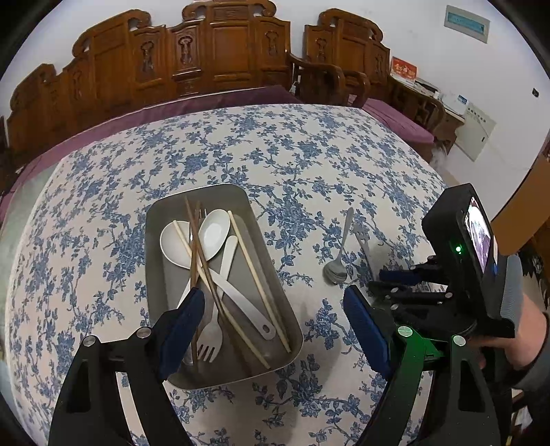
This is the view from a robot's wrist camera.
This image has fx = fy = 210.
Which is further into the scene, the grey metal tray near 162,220 or the white fork near 211,335?
The grey metal tray.
Need depth of the spot at pixel 349,114 from the camera. A rough figure will do.
59 cm.
I want to know how far the plain steel spoon near 339,256 is from the camera. A rough figure will do.
26 cm.
Of the two, the smiley-face handle near 364,240 and the spot at pixel 158,263, which is closest to the camera?
The spot at pixel 158,263.
Along the viewing direction, how far away is the spot at pixel 198,90? A rough figure will do.
91 cm.
how much further is the spot at pixel 374,291 than the spot at pixel 282,386 from the cam
A rough figure will do.
6 cm.
I'm trying to figure out if the spot at pixel 378,212 or the spot at pixel 323,167 is closer to the camera. Which?
The spot at pixel 378,212.
